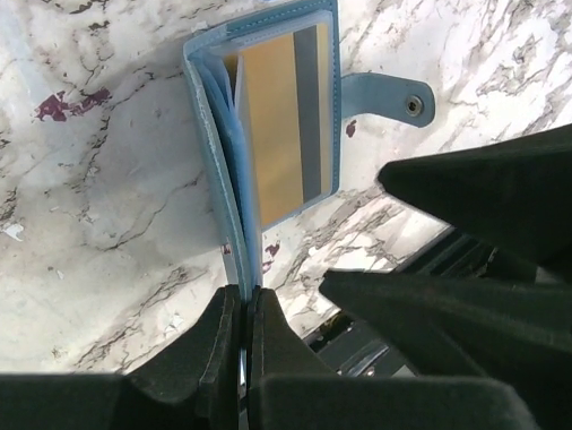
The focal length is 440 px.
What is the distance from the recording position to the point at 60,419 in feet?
0.098

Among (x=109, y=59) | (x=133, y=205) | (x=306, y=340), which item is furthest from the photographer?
(x=306, y=340)

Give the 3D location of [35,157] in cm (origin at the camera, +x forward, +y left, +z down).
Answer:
(15.1, 8.7, -2.0)

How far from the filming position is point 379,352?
0.401 metres

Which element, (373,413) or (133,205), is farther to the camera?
(133,205)

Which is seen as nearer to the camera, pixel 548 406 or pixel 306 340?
pixel 548 406

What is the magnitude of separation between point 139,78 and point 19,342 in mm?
117

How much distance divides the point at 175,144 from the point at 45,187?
53 mm

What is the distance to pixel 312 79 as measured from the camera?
205 mm

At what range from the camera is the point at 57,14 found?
138 mm

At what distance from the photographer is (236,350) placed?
109 millimetres

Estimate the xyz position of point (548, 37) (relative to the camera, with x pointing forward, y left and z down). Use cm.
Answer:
(34.6, -19.7, -13.2)

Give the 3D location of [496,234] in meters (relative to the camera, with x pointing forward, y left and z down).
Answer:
(0.184, -0.086, 0.008)

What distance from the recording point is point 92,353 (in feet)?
0.658

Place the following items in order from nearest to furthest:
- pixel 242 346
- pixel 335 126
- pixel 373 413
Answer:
pixel 373 413 → pixel 242 346 → pixel 335 126

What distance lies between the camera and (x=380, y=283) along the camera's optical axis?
0.139m

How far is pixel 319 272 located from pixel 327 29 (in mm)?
148

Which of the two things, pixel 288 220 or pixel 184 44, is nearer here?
pixel 184 44

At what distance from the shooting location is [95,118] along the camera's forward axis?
0.159 m

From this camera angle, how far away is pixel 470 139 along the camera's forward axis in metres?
0.339

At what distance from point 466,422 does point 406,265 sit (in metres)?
0.343

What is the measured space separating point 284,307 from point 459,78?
0.607 ft

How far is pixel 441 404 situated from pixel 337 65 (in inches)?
7.93
